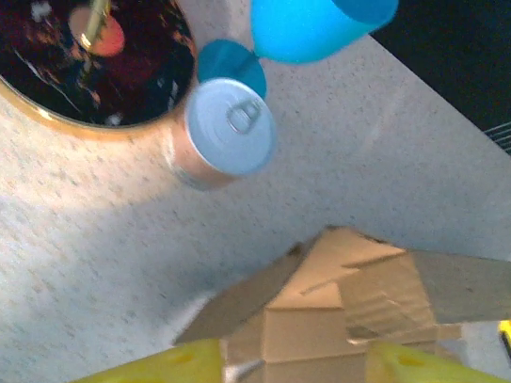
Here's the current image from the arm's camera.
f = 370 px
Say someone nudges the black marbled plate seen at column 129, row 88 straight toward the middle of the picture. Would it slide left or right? Right
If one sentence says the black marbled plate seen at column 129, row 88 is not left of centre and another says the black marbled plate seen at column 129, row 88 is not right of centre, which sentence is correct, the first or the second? The second
